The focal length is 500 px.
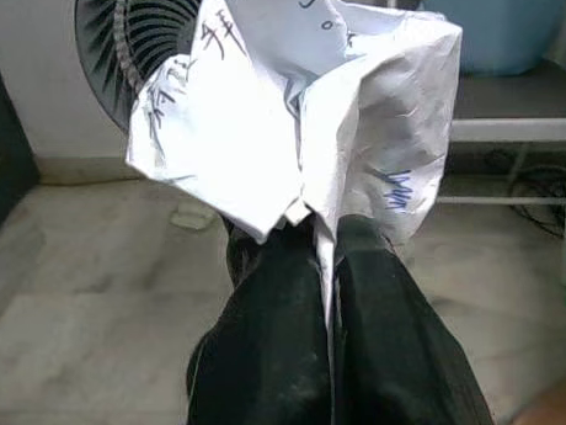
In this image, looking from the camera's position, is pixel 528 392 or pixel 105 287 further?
pixel 105 287

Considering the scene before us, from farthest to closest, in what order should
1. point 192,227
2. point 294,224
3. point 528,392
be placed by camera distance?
point 192,227, point 528,392, point 294,224

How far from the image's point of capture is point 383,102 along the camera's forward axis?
10.5cm

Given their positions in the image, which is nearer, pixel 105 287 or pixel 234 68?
pixel 234 68

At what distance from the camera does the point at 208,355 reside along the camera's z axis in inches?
2.47

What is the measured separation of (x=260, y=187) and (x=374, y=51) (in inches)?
1.60

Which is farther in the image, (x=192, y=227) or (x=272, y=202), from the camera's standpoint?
(x=192, y=227)

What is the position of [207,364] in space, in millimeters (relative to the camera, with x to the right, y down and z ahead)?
(-9, 19, 62)

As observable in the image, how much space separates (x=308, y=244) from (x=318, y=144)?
0.017m

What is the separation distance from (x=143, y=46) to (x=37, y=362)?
78.4 cm

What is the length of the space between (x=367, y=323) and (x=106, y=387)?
1.005 m

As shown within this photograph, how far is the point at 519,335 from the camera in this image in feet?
3.170

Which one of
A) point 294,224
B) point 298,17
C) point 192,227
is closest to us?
point 294,224

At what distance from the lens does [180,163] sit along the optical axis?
0.267ft

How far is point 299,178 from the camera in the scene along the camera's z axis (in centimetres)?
8.1

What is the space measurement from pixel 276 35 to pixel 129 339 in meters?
1.026

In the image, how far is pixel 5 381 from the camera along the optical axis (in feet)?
3.197

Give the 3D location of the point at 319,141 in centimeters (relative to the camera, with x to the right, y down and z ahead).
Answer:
(0.6, -1.2, 8.4)

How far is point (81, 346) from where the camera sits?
1.023 m

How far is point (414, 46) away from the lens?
0.098 metres

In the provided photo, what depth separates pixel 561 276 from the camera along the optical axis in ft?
3.501

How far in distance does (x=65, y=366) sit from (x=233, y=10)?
1.049 metres

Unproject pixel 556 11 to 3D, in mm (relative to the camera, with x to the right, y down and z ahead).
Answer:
(534, -392, 984)
